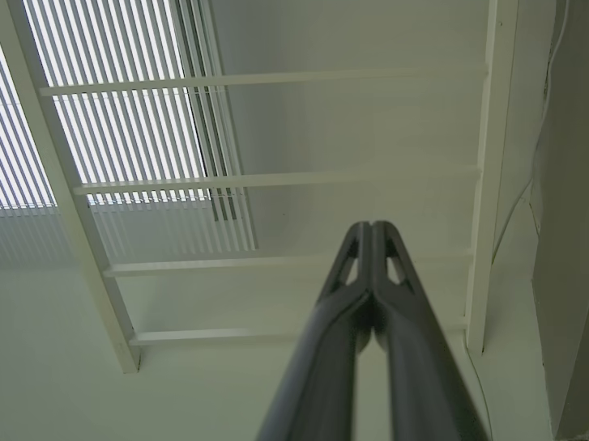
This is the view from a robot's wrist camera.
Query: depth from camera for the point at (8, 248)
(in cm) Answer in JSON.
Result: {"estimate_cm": 134.2}
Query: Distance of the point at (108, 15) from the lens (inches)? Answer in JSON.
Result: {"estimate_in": 35.6}
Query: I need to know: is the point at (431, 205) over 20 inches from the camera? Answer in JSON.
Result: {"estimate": true}
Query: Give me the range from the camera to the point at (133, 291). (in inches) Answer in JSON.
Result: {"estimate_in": 46.4}
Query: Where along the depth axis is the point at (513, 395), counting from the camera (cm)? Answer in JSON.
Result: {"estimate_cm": 88.6}
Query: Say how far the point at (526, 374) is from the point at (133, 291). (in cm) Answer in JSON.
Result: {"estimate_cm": 105.7}
